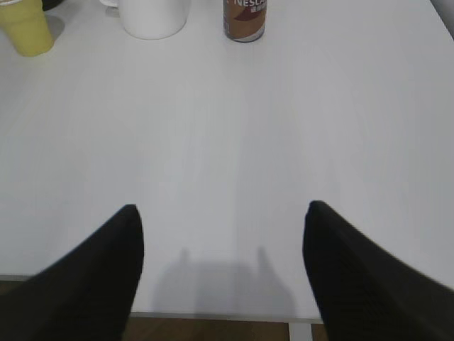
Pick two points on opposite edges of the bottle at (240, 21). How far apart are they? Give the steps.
Actual span: about 4.9 cm
Opposite edges: (224, 21), (264, 21)
Span in pixels = 264 - 224 = 40 px
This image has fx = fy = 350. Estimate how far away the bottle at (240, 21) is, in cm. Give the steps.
Depth = focal length * actual span / span in pixels = 350 * 4.9 / 40 = 42.9 cm
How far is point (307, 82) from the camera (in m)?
0.391
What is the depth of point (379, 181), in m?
0.316
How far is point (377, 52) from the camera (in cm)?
41.8
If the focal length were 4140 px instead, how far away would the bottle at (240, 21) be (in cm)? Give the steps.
Depth = focal length * actual span / span in pixels = 4140 * 4.9 / 40 = 507.1 cm
